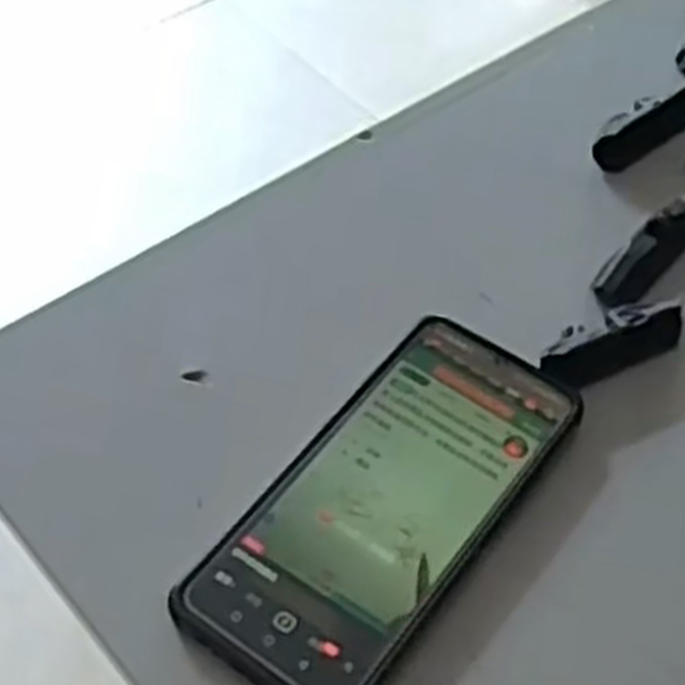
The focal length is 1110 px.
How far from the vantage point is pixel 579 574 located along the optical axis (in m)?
0.416

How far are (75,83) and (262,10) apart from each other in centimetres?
31.1

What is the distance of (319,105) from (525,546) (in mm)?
1083

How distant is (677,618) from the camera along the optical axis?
1.332ft

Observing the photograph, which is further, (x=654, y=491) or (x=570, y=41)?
(x=570, y=41)

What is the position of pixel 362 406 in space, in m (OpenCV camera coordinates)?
(0.008, 0.026, 0.446)

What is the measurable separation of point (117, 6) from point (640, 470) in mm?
1280

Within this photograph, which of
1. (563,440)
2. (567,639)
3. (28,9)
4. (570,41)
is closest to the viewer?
(567,639)

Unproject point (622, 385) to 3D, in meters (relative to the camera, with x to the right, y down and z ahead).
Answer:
(0.120, 0.019, 0.468)

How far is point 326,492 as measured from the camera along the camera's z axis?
42.2cm

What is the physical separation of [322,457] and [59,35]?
1.180m

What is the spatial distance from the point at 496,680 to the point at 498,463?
0.276ft

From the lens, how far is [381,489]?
16.67 inches

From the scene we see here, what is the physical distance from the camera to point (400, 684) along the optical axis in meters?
0.387

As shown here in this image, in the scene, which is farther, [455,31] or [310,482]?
[455,31]

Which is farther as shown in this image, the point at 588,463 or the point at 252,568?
the point at 588,463

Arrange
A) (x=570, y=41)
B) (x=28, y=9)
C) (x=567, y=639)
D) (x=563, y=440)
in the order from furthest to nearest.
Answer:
1. (x=28, y=9)
2. (x=570, y=41)
3. (x=563, y=440)
4. (x=567, y=639)

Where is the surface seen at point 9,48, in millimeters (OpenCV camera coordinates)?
(-414, -366, 1433)

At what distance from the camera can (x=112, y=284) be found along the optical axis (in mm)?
499

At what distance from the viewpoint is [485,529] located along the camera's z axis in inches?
16.55

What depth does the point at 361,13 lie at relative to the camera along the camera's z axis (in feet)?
5.217

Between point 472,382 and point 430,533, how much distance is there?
0.071 meters

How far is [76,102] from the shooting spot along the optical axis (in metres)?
1.384
